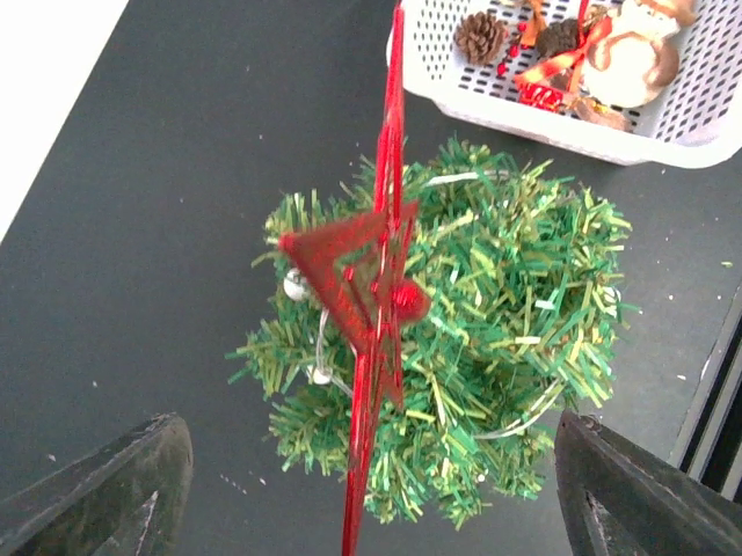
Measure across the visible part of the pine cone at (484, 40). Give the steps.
Physical size ≈ 4.2 cm
Edges: (461, 25), (498, 50)
Apparent size = √((498 − 461)² + (50 − 25)²) = 45 px
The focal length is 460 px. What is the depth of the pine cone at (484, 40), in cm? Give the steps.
Distance from the camera = focal length × physical size / apparent size = 460 × 4.2 / 45 = 42.9 cm
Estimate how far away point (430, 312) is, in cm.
13.7
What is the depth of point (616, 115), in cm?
40.7
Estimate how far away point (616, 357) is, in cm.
39.3
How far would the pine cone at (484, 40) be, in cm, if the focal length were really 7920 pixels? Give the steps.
Distance from the camera = focal length × physical size / apparent size = 7920 × 4.2 / 45 = 739.2 cm
